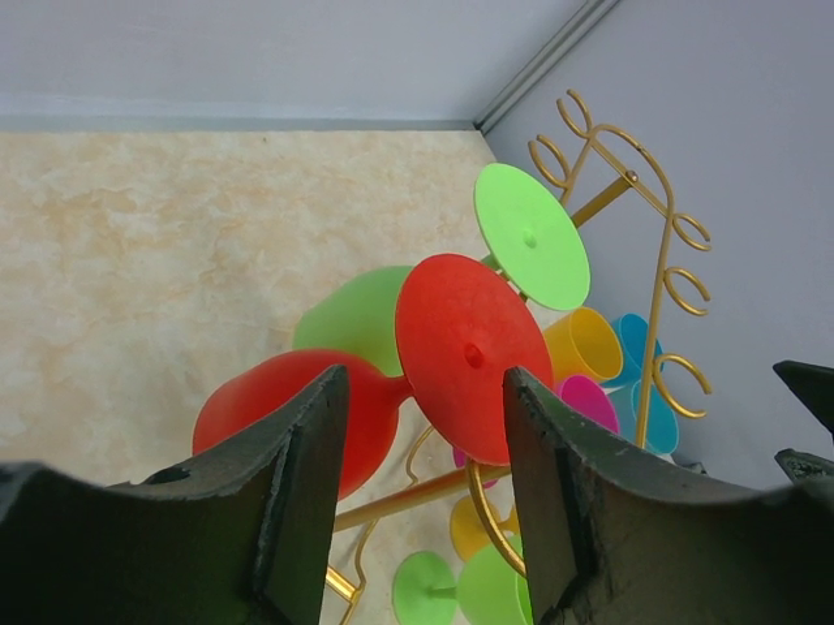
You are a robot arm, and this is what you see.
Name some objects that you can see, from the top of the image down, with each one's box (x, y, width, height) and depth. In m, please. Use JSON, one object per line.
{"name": "green plastic wine glass", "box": [474, 163, 116, 147], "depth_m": 0.233}
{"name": "green plastic wine glass", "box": [292, 266, 120, 110], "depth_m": 0.277}
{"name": "yellow plastic cup", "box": [543, 307, 80, 76], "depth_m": 0.577}
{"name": "blue plastic cup", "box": [601, 312, 61, 76], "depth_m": 0.620}
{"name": "blue plastic cup", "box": [609, 382, 70, 72], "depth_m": 0.563}
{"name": "green plastic wine glass", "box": [392, 543, 141, 82], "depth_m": 0.371}

